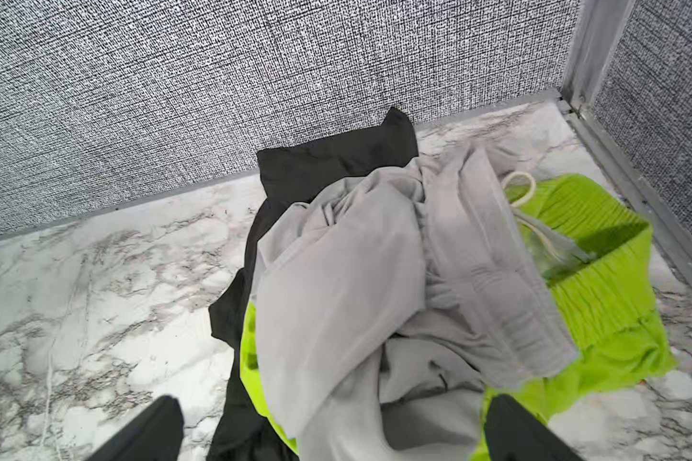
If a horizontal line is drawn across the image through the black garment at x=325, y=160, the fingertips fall below it.
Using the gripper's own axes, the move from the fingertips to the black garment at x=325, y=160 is 1.0 centimeters left, 4.2 centimeters down and 42.4 centimeters forward.
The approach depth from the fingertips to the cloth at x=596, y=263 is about 14.5 centimeters.
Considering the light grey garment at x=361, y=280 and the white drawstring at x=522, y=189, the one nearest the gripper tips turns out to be the light grey garment.
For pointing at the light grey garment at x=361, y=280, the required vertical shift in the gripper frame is down.
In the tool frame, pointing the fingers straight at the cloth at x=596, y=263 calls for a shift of 20.2 centimeters right and 4.3 centimeters down.
